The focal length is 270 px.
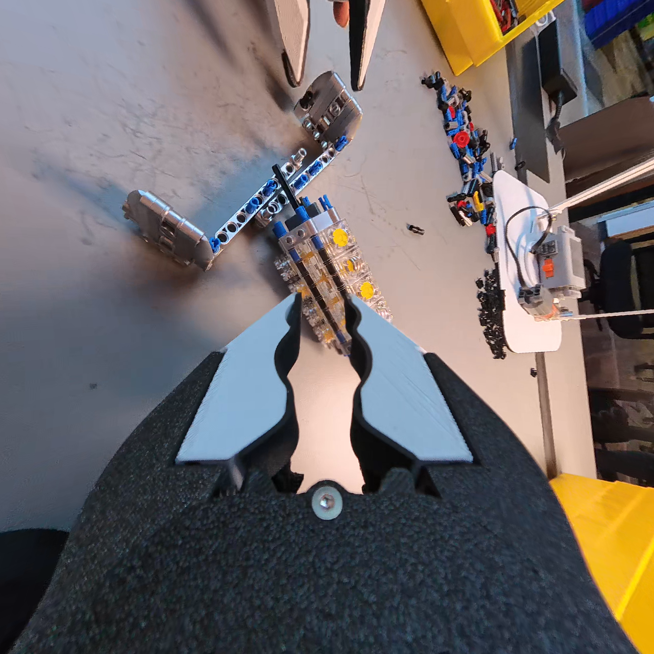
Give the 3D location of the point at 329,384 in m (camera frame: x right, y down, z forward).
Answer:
(0.002, 0.039, 0.188)

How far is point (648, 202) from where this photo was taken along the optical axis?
8.780 ft

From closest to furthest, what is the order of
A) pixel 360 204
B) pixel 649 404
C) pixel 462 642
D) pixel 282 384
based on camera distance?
pixel 462 642, pixel 282 384, pixel 360 204, pixel 649 404

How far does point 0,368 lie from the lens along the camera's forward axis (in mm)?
107

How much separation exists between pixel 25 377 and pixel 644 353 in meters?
4.98

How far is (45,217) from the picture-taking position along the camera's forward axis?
0.387ft

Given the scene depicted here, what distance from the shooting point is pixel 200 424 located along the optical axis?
0.232 ft

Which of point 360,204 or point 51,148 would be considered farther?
point 360,204

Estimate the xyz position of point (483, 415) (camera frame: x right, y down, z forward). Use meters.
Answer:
(0.042, 0.024, 0.074)

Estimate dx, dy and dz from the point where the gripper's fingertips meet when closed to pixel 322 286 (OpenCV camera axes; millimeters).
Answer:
(-3, -9, 2)

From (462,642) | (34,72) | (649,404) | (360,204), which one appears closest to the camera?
(462,642)

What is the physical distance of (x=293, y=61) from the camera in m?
0.15

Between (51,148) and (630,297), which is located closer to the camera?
(51,148)

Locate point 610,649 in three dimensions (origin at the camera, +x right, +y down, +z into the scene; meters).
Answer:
(0.041, 0.046, 0.039)

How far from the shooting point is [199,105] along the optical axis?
15.6 centimetres

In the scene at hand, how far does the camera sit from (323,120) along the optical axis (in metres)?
0.18

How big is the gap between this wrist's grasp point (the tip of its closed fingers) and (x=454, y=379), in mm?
84

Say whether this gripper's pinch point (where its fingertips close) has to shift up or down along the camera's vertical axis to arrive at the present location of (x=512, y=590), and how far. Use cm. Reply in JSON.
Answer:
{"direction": "down", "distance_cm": 5.4}

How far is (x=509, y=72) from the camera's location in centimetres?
38.7

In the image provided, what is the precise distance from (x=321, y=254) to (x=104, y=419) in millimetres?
129

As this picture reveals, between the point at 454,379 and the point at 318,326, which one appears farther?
the point at 318,326

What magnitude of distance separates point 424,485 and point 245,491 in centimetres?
4.0

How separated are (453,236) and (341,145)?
6.18 inches

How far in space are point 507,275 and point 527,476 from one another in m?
0.33

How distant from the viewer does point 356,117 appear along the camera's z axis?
0.576 feet

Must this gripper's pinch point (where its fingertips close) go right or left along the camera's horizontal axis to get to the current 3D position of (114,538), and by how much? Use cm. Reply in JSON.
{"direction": "left", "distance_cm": 3.9}

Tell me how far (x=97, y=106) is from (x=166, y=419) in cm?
15.7
